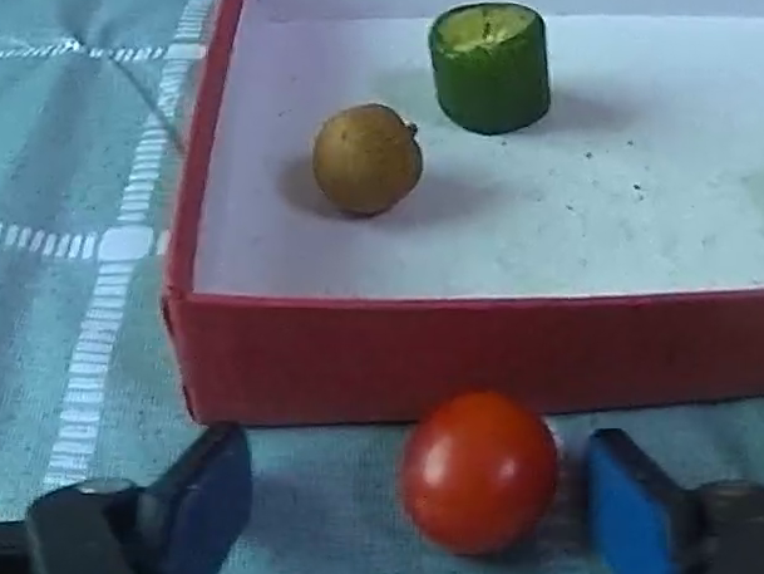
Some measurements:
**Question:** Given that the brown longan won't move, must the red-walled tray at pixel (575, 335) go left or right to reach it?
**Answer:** left

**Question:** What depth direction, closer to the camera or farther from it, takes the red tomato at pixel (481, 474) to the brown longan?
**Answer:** farther

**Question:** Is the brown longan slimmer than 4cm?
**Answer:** yes

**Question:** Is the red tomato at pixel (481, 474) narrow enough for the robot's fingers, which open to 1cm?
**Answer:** no

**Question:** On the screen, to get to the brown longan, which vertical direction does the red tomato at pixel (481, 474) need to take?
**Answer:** up

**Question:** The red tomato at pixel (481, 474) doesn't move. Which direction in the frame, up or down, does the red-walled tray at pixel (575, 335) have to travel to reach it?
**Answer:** down

